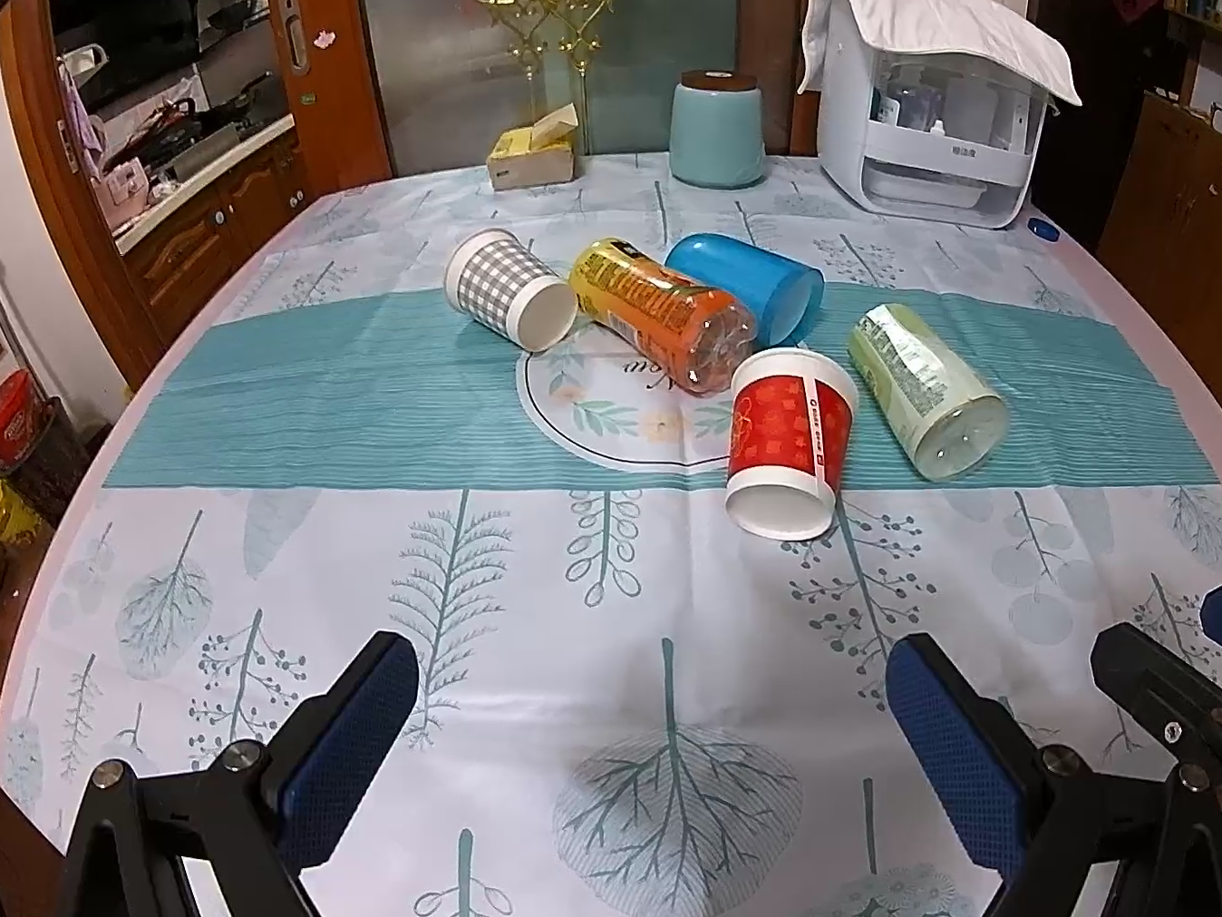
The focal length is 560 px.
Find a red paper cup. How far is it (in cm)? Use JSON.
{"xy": [790, 442], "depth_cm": 24.7}
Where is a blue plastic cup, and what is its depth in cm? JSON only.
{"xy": [750, 287], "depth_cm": 34.3}
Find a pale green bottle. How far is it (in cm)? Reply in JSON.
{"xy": [926, 387], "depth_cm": 27.3}
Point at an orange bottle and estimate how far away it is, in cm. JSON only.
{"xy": [659, 319], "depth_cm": 32.1}
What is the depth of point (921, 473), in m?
0.293
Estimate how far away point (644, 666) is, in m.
0.237
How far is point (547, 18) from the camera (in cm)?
54.9
